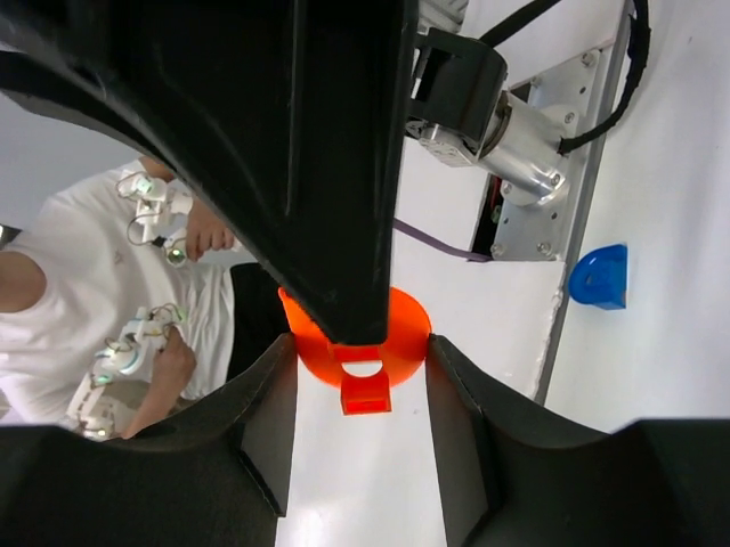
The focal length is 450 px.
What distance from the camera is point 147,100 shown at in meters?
0.08

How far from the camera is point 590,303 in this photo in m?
0.33

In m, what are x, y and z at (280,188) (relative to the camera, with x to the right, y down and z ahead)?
(-0.020, -0.019, 0.096)

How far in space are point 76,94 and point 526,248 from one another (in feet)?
1.19

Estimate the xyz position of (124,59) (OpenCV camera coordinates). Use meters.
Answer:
(-0.046, -0.041, 0.083)

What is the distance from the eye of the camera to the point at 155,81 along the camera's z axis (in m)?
0.09

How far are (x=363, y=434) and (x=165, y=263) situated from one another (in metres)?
0.77

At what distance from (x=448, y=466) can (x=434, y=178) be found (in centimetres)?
53.2

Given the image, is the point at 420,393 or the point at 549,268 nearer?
the point at 549,268

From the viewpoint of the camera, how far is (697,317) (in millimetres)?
276

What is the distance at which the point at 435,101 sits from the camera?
32.6 centimetres

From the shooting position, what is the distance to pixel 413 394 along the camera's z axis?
0.51 m

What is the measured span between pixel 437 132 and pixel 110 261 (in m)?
1.00

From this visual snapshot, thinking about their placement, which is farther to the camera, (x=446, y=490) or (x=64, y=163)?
(x=64, y=163)

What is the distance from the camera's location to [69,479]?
0.04 m

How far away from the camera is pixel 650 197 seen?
32.6 cm

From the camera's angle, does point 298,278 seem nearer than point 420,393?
Yes
